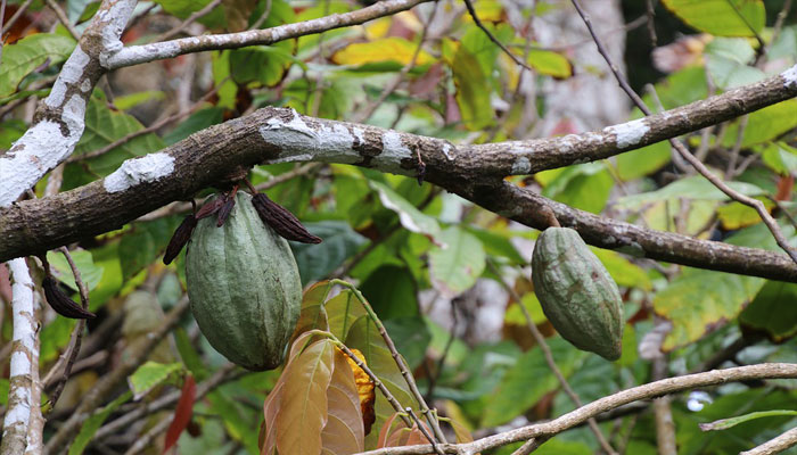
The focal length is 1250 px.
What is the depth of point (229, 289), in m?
1.087
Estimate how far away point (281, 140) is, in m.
1.092
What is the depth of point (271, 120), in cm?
109.1
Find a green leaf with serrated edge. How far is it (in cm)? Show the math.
Pixel: (711, 292)
Endpoints: (662, 346), (790, 226)
Span in pixels = sqrt((790 - 662)**2 + (346 - 226)**2) = 175 px
Physical span ~ 22.3 cm
Distance = focal length * physical span / span in pixels = 1250 * 22.3 / 175 = 159.3 cm
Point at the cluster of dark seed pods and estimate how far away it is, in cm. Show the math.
Pixel: (223, 213)
Endpoints: (178, 226), (295, 216)
Span in pixels = sqrt((295 - 178)**2 + (226 - 216)**2) = 117 px
Physical span ~ 10.4 cm
Distance = focal length * physical span / span in pixels = 1250 * 10.4 / 117 = 111.1 cm
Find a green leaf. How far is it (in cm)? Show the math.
Pixel: (688, 192)
Endpoints: (619, 198), (763, 190)
Span in pixels = sqrt((763 - 619)**2 + (198 - 190)**2) = 144 px
Physical span ~ 18.1 cm
Distance = focal length * physical span / span in pixels = 1250 * 18.1 / 144 = 157.1 cm
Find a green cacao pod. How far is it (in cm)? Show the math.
Pixel: (243, 287)
Endpoints: (236, 196), (261, 369)
Span in pixels = sqrt((261 - 236)**2 + (369 - 196)**2) = 175 px
Physical span ~ 15.3 cm
Distance = focal length * physical span / span in pixels = 1250 * 15.3 / 175 = 109.3 cm
